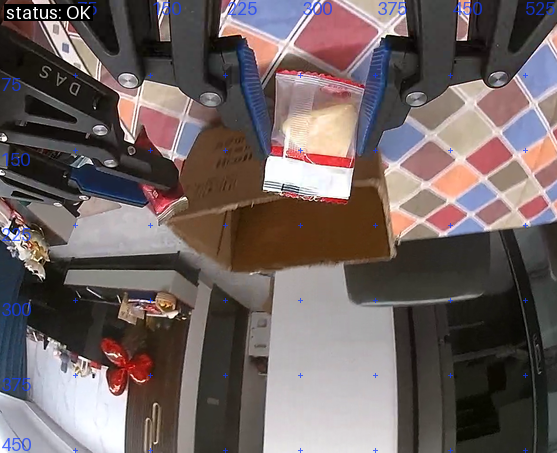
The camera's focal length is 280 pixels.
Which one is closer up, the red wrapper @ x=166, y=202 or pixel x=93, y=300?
The red wrapper @ x=166, y=202.

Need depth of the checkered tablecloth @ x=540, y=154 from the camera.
30.2 centimeters.

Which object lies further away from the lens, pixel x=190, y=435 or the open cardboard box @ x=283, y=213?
Pixel x=190, y=435.

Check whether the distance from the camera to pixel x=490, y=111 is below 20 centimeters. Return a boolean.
False

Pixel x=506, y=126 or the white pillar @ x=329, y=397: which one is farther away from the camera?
The white pillar @ x=329, y=397.

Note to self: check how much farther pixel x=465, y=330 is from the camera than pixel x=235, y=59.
243.2 centimeters.

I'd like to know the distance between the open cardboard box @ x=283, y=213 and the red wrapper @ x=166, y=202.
26.6 centimeters.

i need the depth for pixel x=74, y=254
282.0 centimeters.

